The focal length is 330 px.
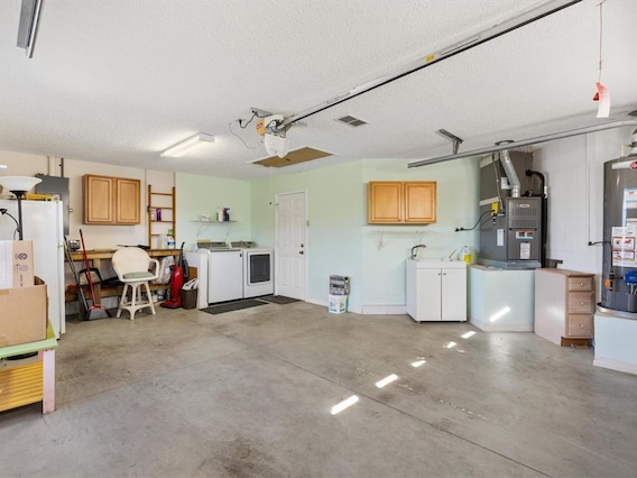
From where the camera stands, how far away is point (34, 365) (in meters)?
2.73

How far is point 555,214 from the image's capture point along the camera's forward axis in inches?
168

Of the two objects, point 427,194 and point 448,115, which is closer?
point 448,115

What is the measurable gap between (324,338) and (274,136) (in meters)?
2.43

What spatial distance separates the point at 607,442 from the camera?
204 cm

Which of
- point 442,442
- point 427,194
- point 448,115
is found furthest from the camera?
point 427,194

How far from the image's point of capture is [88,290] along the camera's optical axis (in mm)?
5205

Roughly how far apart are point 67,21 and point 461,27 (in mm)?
2264

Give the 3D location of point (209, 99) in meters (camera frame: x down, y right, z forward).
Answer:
(-1.25, -0.98, 2.97)

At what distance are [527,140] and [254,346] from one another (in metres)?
3.76

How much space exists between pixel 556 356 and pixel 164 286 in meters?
5.82

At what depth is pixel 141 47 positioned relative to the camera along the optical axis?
2.16 m

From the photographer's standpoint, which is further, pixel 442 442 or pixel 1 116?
pixel 1 116

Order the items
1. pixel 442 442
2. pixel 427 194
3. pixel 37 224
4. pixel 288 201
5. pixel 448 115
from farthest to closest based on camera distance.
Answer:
pixel 288 201 → pixel 427 194 → pixel 37 224 → pixel 448 115 → pixel 442 442

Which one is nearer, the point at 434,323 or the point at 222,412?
the point at 222,412

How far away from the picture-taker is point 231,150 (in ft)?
15.6

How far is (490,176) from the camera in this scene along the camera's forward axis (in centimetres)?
471

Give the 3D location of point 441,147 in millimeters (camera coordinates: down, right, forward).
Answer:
(-1262, 1696, 4556)

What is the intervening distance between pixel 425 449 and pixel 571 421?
3.69 feet

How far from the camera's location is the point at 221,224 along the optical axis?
23.2 feet

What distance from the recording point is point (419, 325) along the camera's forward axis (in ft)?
15.0

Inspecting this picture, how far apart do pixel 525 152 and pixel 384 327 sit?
10.0ft

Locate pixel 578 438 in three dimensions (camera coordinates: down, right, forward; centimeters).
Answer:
(126, 165, 208)
